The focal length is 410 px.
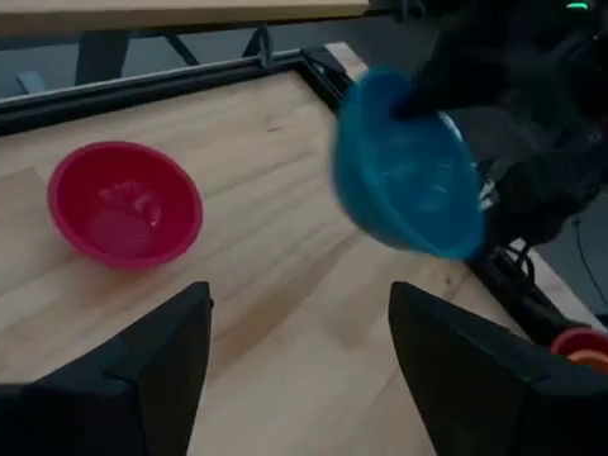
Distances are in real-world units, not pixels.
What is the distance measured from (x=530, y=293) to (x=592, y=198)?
17.5 centimetres

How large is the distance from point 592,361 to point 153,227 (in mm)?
467

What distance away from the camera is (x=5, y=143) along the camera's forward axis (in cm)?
33.2

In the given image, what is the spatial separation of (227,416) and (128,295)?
12.4 centimetres

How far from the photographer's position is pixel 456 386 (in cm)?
7.8

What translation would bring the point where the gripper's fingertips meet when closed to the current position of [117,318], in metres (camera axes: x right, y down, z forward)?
(-0.147, 0.051, 0.198)

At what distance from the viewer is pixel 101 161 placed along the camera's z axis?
325 mm

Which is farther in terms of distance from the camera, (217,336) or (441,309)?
(217,336)

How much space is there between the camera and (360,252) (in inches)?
19.38

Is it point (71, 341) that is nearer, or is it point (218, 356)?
point (71, 341)

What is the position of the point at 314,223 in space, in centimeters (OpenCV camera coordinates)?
(1.1, -0.5, 47.8)

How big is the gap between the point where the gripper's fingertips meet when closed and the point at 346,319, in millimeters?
330

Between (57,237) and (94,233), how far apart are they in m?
0.028

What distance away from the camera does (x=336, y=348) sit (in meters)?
0.402

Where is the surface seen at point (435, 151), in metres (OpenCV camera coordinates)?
(0.112, -0.066, 0.365)

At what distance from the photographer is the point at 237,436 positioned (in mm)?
311

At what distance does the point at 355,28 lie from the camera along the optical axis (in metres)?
2.838

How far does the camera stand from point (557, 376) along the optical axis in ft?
0.208

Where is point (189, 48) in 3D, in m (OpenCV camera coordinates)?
(-0.516, -0.805, 1.805)

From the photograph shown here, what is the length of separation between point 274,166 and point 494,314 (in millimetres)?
353

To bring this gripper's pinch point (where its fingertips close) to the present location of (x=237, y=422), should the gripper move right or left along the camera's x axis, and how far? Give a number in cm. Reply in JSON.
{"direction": "left", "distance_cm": 5.3}

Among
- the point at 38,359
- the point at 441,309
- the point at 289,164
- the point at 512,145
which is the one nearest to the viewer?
the point at 441,309

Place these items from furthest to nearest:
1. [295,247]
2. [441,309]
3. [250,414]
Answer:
[295,247]
[250,414]
[441,309]

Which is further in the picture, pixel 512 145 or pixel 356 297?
pixel 512 145

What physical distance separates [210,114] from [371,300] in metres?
0.286

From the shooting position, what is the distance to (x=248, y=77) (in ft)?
1.828

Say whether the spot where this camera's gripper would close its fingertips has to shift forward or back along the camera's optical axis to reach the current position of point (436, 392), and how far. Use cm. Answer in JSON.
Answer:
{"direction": "back", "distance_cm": 2.5}
